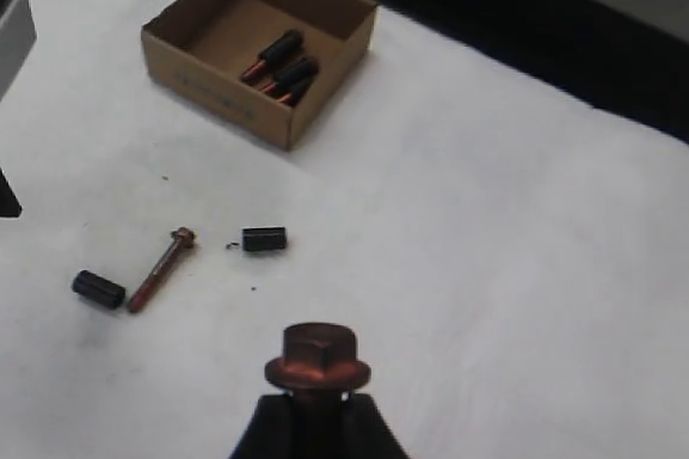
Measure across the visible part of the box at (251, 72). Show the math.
Actual span ~ 19.0 cm
Opposite edges: (148, 72), (351, 72)
Span in the image = 351 - 148 = 203 px
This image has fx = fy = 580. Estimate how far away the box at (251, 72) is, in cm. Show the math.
Distance from the camera = focal length * actual span / span in the image = 580 * 19.0 / 203 = 54.3 cm
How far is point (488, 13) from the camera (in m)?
0.587
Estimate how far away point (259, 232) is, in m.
0.470
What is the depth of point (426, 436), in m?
0.422
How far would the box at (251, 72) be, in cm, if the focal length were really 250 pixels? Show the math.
Distance from the camera = focal length * actual span / span in the image = 250 * 19.0 / 203 = 23.4 cm
